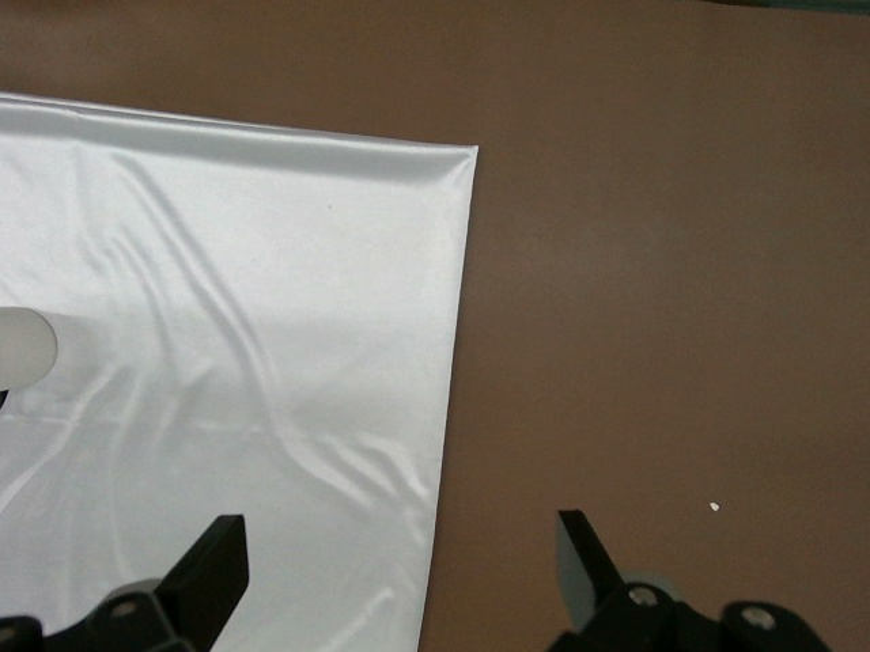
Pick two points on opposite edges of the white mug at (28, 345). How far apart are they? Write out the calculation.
Real span ≈ 8.3 cm
Opposite edges: (28, 309), (28, 383)
Span in pixels = 383 − 309 = 74 px
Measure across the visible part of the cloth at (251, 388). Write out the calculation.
Real span ≈ 43.7 cm
Opposite edges: (55, 366), (445, 410)
Span in pixels = √((445 − 55)² + (410 − 366)²) = 392 px
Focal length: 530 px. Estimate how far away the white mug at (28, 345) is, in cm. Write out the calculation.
Distance from the camera = focal length × real span ÷ span in pixels = 530 × 8.3 ÷ 74 = 59.4 cm
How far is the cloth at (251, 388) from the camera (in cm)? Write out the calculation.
Distance from the camera = focal length × real span ÷ span in pixels = 530 × 43.7 ÷ 392 = 59.1 cm
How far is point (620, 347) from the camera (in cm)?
56.2
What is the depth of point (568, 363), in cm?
56.5
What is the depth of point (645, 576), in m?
0.578
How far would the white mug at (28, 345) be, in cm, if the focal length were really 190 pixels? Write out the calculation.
Distance from the camera = focal length × real span ÷ span in pixels = 190 × 8.3 ÷ 74 = 21.3 cm
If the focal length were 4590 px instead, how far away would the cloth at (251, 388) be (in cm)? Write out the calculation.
Distance from the camera = focal length × real span ÷ span in pixels = 4590 × 43.7 ÷ 392 = 511.7 cm
